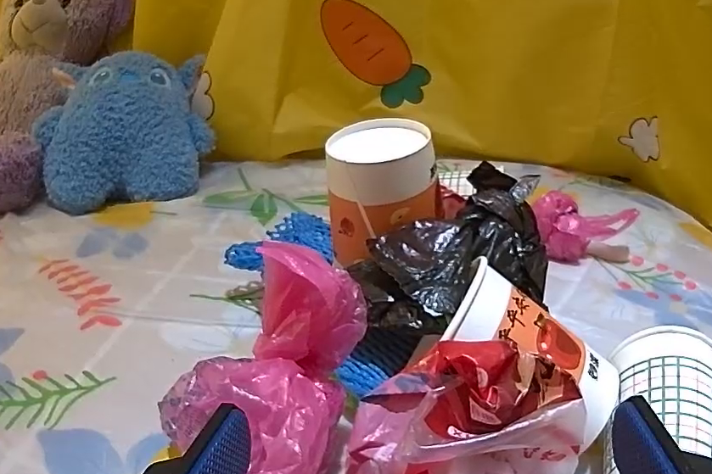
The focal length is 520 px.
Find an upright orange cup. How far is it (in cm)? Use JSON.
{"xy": [382, 191], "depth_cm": 23.9}
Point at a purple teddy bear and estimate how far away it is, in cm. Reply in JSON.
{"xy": [14, 89], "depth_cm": 43.5}
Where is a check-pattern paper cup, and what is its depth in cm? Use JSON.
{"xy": [670, 403], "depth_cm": 19.0}
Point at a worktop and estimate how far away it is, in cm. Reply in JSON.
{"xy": [14, 327], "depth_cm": 25.2}
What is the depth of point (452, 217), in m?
0.266
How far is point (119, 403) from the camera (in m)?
0.221
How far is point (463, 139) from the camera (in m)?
0.620
